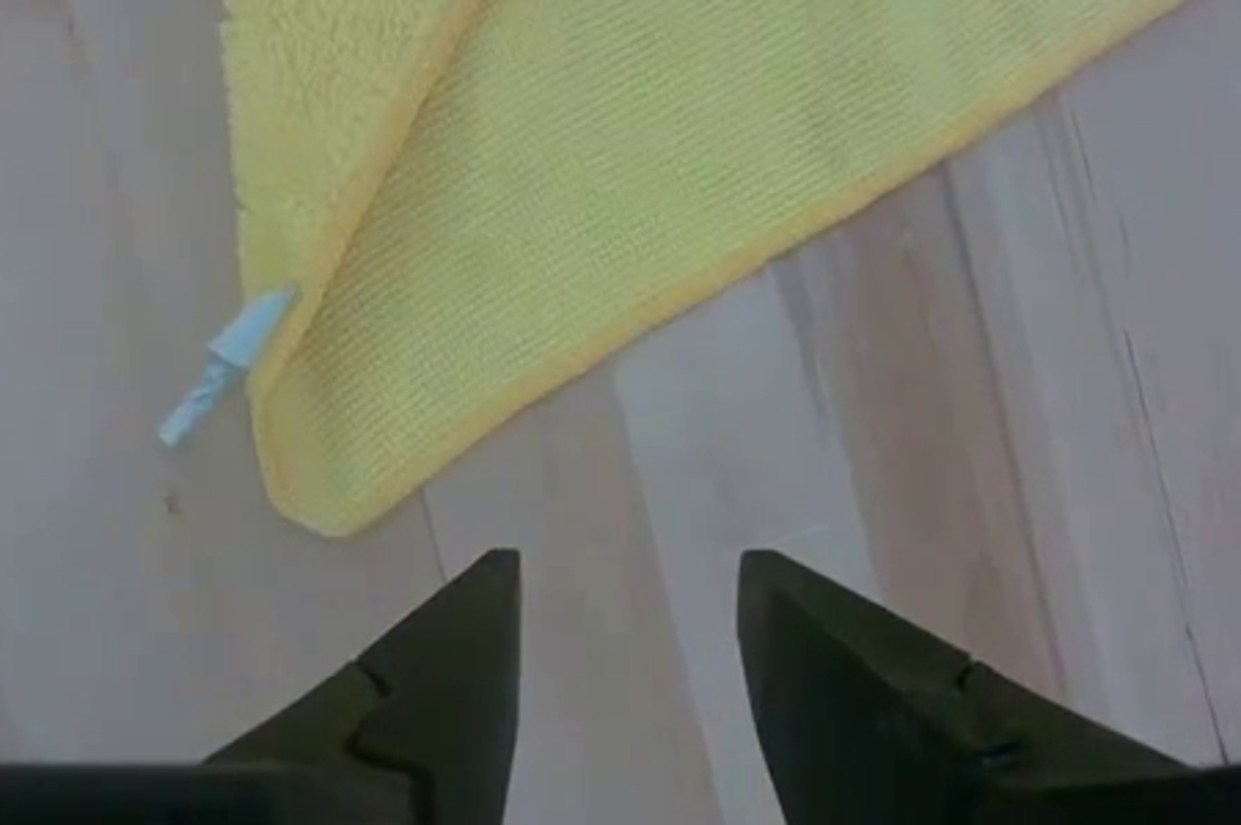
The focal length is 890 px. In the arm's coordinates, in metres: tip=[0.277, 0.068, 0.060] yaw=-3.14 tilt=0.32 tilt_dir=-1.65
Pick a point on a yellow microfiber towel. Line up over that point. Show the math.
Yellow microfiber towel: at (562, 116)
Where the gripper would land: (590, 503)
Gap right in the picture ≈ -0.006 m
Gap up in the picture ≈ 0.079 m
Picture right, in the arm's axes = (cos(yaw), sin(yaw)) = (cos(-3.14), sin(-3.14)) = (-1.000, -0.002)
Picture up, in the arm's axes = (-sin(yaw), cos(yaw)) = (0.002, -1.000)
Move = gap right × picture right + gap up × picture up = -0.006 × (-1.000, -0.002) + 0.079 × (0.002, -1.000) = (0.006, -0.079) m
Target = tip + move = (0.277, 0.068) + (0.006, -0.079) = (0.283, -0.011) m
Length of the move = √(0.006² + (-0.079)²) = 0.079 m
Lined up to begin with (within 0.02 m)? 0.079 ≥ 0.02, so no
